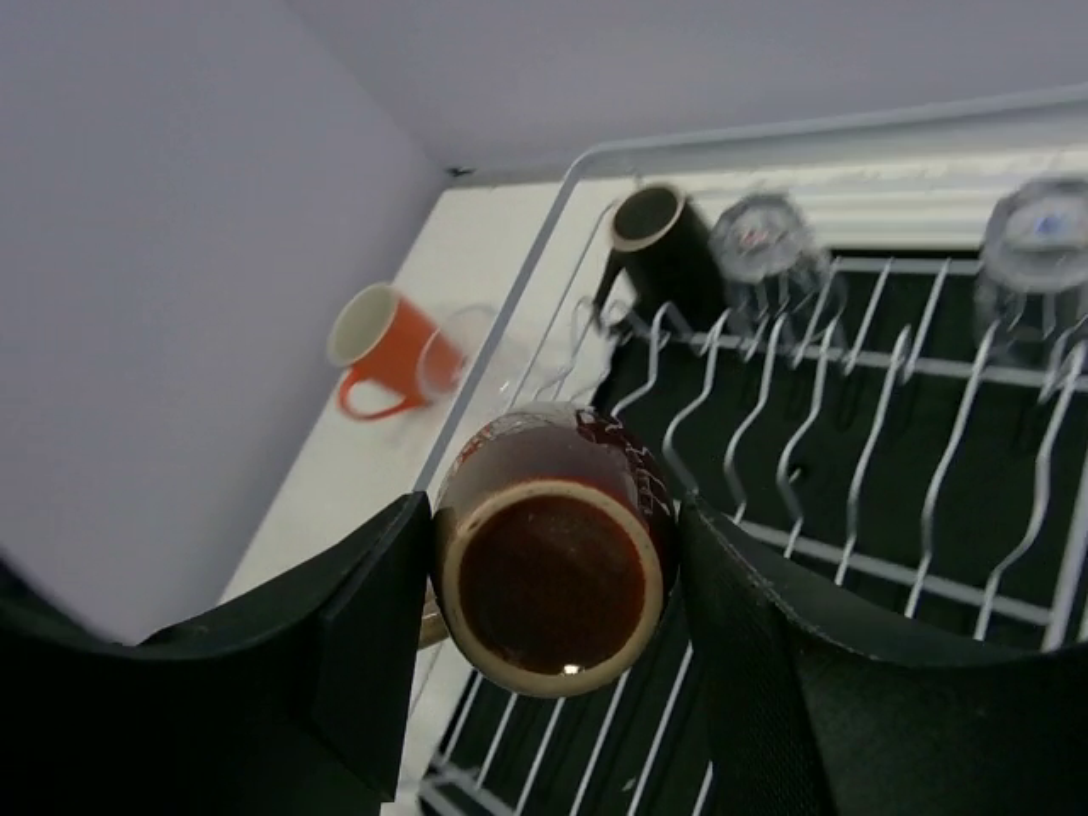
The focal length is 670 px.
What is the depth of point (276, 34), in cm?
67.5
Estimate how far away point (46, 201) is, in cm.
56.6
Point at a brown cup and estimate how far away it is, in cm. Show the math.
Location: (553, 577)
Opposite edges: (554, 403), (554, 696)
Size in the image = 696 - 403 = 293 px
True size ≈ 5.8 cm
Depth = focal length × true size / size in the image = 670 × 5.8 / 293 = 13.3 cm
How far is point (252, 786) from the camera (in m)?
0.065
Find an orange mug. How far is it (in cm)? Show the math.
Location: (383, 339)
Opposite edges: (340, 313), (423, 406)
Size in the image = √((423 - 340)² + (406 - 313)²) = 125 px
True size ≈ 11.2 cm
Depth = focal length × true size / size in the image = 670 × 11.2 / 125 = 60.0 cm
